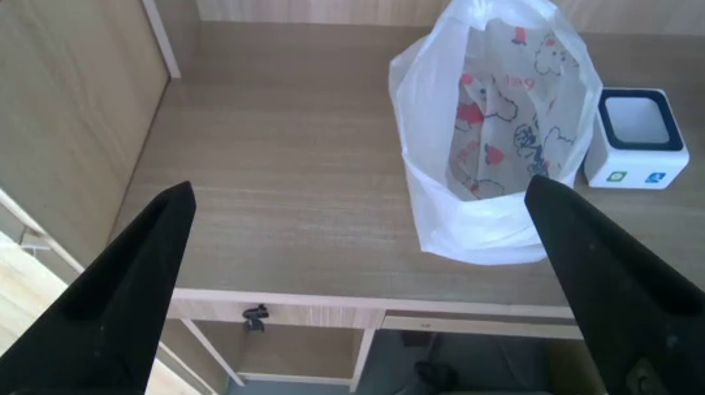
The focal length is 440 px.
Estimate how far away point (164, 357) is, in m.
0.657
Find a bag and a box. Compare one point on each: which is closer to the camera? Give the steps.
Bag: at (496, 85), depth ≈ 58.1 cm
Box: at (638, 152), depth ≈ 46.8 cm
Comparison: 46.8 < 58.1
Closer: box
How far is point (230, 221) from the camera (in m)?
0.483
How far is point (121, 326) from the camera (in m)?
0.084
